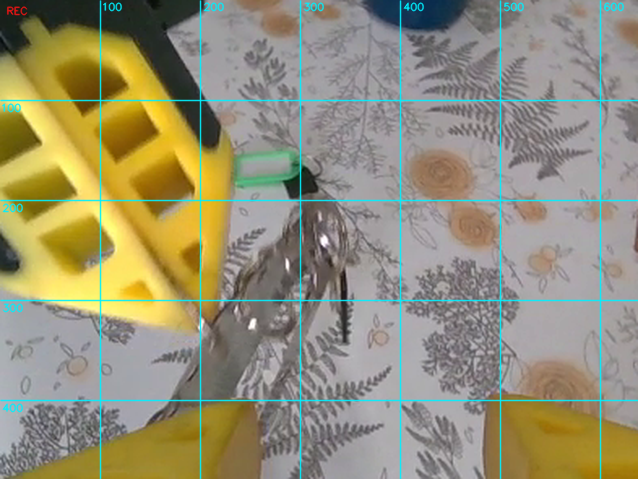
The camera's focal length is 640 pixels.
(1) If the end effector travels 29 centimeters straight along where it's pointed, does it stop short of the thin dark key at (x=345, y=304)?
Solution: nope
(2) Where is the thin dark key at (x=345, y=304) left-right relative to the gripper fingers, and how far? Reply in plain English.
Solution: The horizontal offset in the image from the tool tip to the thin dark key at (x=345, y=304) is 1.0 centimeters to the left.
